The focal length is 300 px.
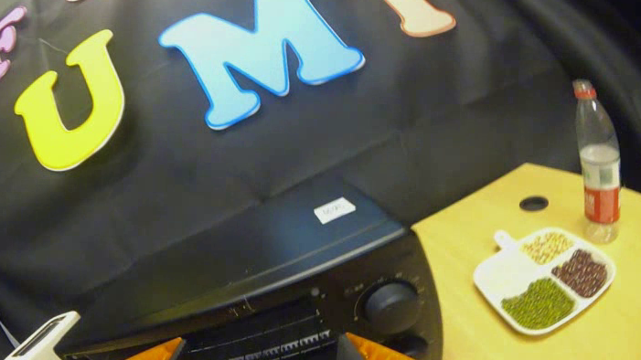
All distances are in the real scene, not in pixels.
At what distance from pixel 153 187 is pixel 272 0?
466mm

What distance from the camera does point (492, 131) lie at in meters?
0.527

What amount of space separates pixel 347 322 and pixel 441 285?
0.239 meters

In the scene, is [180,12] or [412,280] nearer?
[412,280]

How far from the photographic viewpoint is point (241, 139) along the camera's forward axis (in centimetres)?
48.2

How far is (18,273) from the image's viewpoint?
414mm

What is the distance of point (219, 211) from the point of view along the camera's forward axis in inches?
19.32

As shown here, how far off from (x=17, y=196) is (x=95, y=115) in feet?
1.048

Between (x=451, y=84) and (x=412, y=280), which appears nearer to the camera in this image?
(x=412, y=280)

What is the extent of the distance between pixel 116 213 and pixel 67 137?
0.715ft

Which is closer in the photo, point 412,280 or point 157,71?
point 412,280

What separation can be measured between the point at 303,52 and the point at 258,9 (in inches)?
5.35

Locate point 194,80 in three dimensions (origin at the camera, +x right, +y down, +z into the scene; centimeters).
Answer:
(-21.1, -20.8, 46.3)

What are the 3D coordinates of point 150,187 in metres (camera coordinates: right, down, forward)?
(-0.304, 0.009, 0.469)

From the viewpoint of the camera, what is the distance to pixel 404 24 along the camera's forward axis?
493mm

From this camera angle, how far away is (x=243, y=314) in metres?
0.158

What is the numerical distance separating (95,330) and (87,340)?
0.68 inches

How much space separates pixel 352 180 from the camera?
51.0cm

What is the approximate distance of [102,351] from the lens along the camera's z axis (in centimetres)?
15.0

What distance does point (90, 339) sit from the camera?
15.4cm

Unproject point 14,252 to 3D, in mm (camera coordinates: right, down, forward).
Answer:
(-750, 174, 409)
